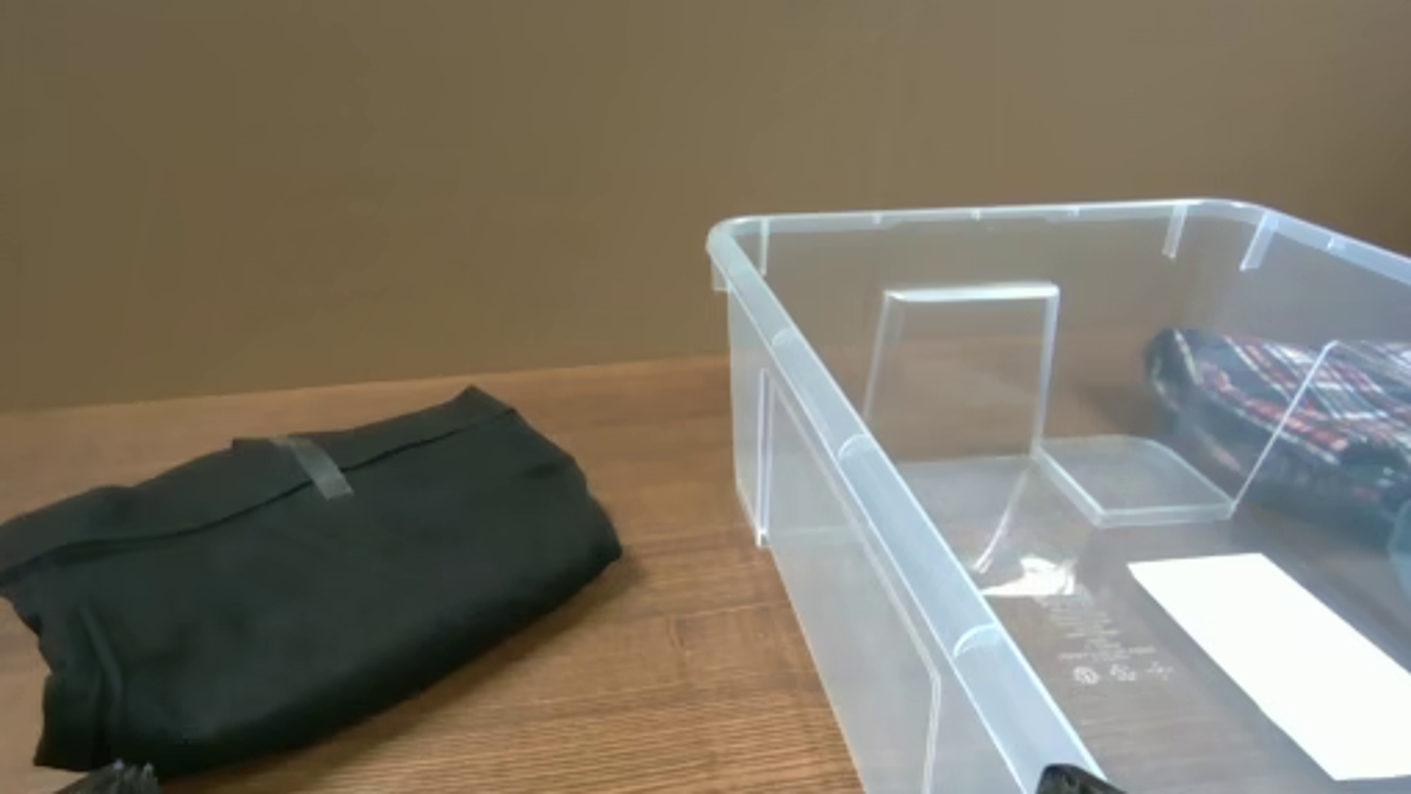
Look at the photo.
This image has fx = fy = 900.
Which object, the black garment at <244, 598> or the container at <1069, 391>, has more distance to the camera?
the container

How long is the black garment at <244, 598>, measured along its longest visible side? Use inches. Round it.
9 in

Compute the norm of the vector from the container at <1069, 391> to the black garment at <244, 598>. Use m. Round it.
0.43 m

